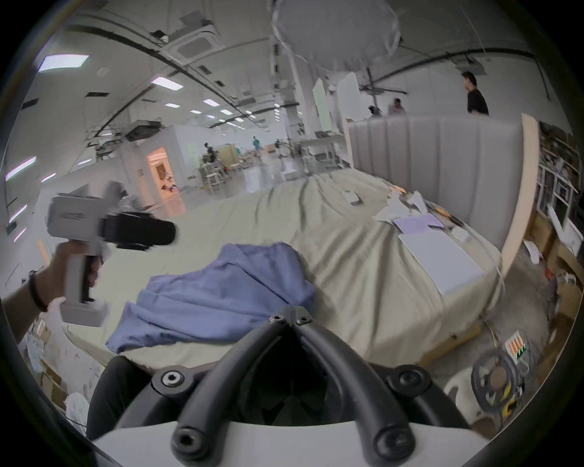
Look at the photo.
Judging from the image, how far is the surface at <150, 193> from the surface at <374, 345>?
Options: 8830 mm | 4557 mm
8830 mm

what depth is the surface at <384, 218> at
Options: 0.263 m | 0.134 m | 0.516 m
0.516 m

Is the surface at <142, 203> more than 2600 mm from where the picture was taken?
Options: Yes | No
Yes

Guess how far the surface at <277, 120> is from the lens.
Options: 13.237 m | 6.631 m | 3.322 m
6.631 m

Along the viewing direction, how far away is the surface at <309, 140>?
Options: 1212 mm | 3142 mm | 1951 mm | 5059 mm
3142 mm

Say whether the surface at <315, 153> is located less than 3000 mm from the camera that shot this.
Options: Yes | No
No

